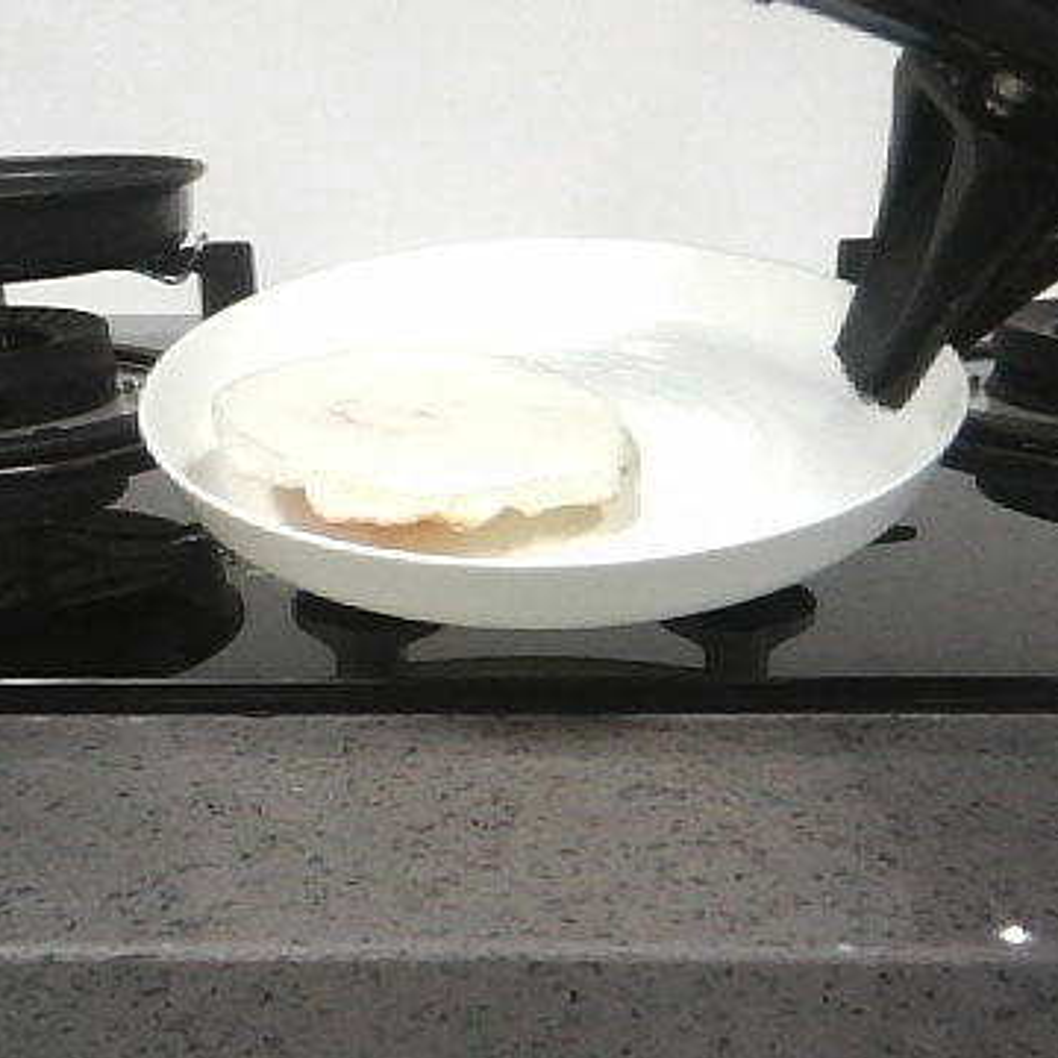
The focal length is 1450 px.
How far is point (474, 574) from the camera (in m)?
0.26
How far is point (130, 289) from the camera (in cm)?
78.8
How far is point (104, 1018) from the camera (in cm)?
23.7
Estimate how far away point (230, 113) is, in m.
0.75
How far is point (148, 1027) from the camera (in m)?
0.24
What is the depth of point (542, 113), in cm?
74.8
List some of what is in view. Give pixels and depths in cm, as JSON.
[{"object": "white round plate", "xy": [456, 418], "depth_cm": 42.4}, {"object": "fried egg", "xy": [456, 418], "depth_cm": 42.4}]
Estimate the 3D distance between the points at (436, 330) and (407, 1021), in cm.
22.9
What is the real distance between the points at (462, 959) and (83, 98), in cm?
66.7
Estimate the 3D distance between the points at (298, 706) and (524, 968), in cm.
10.2
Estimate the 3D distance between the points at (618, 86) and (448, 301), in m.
0.40
